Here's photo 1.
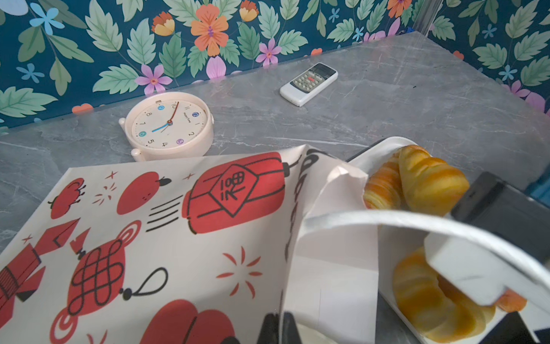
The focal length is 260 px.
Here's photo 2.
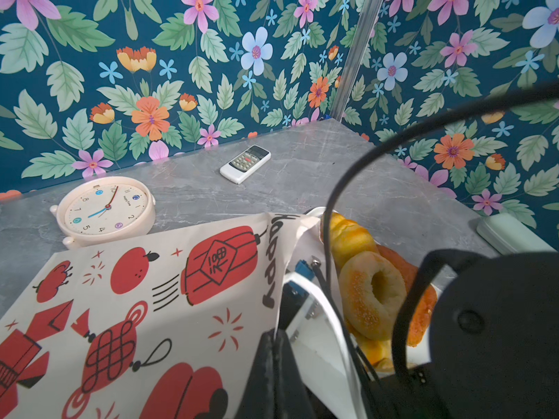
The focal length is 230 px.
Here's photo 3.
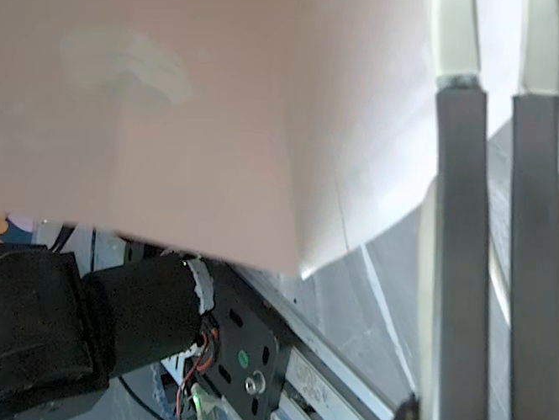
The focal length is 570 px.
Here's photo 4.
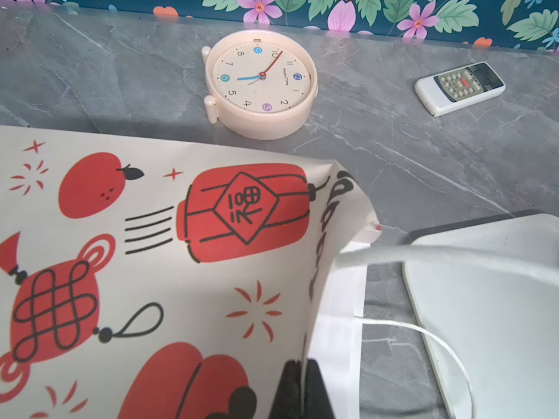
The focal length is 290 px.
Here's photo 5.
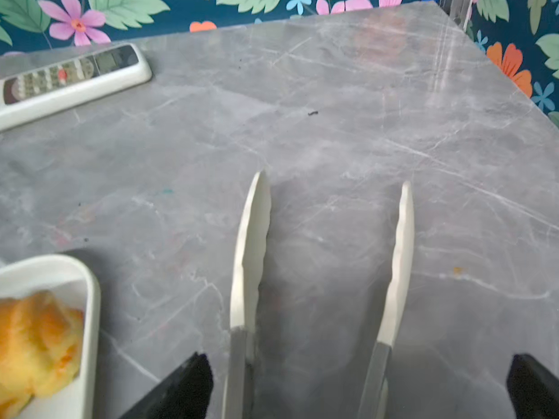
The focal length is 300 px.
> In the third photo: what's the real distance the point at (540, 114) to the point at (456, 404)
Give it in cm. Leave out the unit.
3.9
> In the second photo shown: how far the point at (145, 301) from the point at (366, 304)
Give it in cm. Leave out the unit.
22.3
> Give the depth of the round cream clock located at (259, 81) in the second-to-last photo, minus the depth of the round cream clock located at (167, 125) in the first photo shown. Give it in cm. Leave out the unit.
-6.3
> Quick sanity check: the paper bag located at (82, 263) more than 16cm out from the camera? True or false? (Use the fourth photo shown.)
true
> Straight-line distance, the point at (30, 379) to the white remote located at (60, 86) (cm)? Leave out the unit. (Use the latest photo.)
23.8
